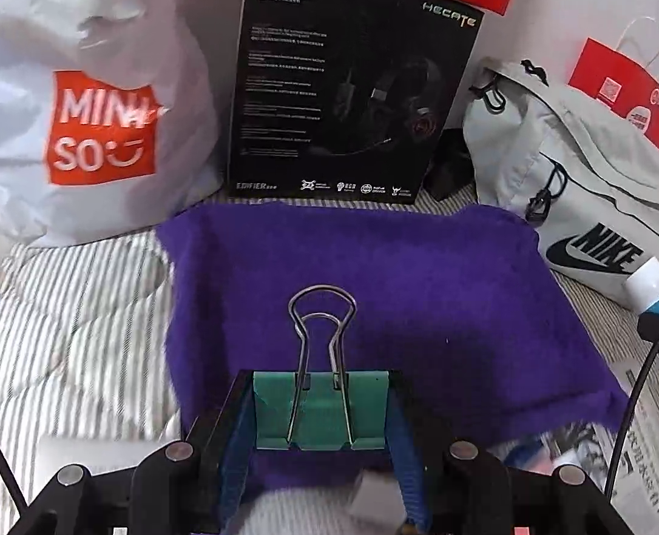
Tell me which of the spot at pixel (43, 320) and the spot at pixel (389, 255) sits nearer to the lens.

Looks like the spot at pixel (43, 320).

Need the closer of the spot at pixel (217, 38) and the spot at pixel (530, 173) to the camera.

It's the spot at pixel (217, 38).

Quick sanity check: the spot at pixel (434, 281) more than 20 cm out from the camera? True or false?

true

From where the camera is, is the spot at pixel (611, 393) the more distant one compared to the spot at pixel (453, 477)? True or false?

true

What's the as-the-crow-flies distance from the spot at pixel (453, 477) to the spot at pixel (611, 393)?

They're about 27.3 cm apart.

